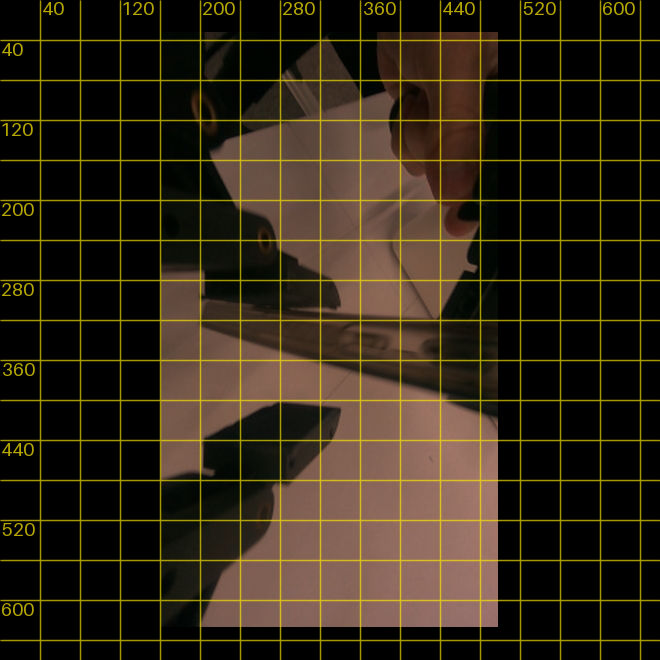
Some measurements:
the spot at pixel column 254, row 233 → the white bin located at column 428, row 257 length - 23.9cm
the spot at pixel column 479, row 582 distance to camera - 28.8cm
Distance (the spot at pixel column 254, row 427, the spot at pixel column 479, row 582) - 33.7cm
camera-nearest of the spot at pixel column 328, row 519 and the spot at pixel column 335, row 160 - The spot at pixel column 328, row 519
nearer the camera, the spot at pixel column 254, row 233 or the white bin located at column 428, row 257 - The spot at pixel column 254, row 233
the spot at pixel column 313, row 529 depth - 21.1cm
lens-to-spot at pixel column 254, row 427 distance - 8.5cm
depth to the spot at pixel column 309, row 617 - 19.8cm
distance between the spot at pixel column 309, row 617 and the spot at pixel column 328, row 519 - 5.7cm
